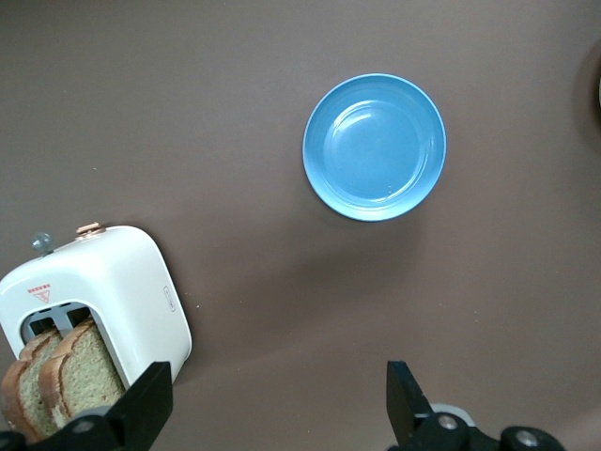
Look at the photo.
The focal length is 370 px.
Q: If only the right half of the picture were blacked out, would the white toaster be mostly blacked out too?
A: no
Q: Suppose a robot drags the white toaster a little to the right. Relative to the image, is that away from the centre or toward the centre?
A: toward the centre
